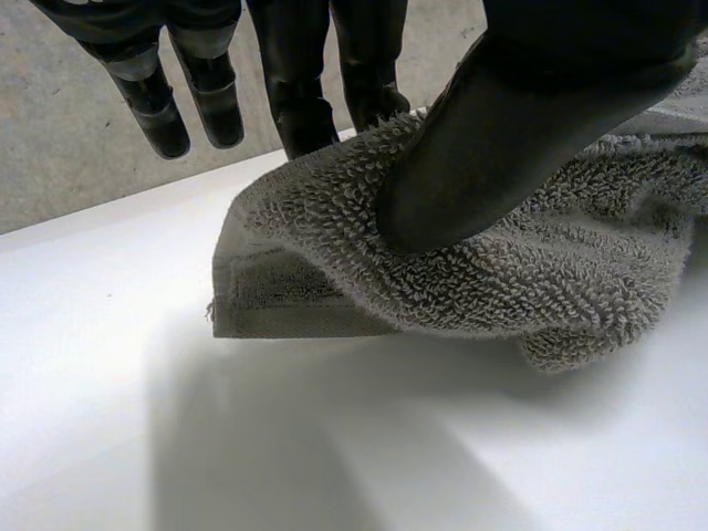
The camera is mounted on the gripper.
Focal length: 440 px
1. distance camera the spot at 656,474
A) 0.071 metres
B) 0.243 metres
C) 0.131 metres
C)
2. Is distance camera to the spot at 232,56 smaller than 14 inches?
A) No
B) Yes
A)
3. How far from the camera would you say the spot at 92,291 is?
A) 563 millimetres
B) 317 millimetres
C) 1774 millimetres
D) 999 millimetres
B)
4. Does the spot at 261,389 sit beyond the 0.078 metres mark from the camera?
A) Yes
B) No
A)
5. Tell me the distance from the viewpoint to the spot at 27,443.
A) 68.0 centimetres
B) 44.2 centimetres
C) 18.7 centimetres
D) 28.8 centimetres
C)
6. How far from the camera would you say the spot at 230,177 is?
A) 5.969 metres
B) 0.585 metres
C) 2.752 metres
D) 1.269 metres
B)
